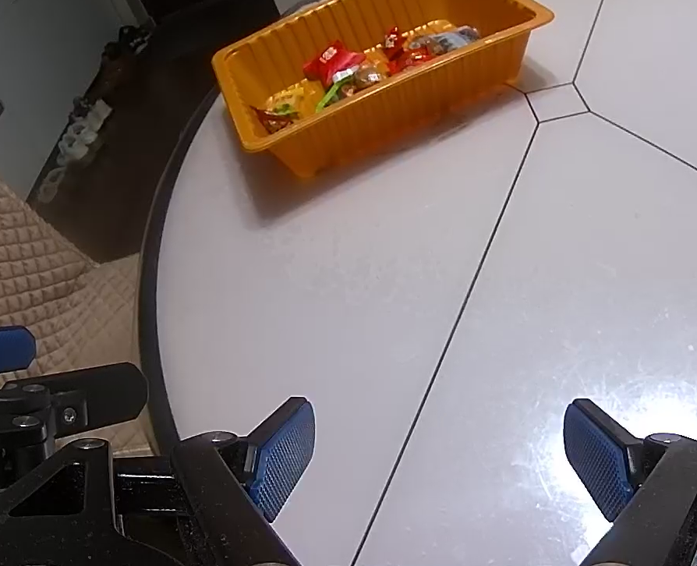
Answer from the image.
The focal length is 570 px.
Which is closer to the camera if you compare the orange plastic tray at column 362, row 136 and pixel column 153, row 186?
The orange plastic tray at column 362, row 136 sits closer.
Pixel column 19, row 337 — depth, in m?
Its depth is about 0.227 metres.
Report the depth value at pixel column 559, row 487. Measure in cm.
About 27.7 centimetres.
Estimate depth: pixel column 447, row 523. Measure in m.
Looks like 0.287 metres.
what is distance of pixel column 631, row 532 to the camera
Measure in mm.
Close to 62 millimetres.
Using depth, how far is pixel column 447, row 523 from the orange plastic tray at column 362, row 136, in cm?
31.3 centimetres or so.
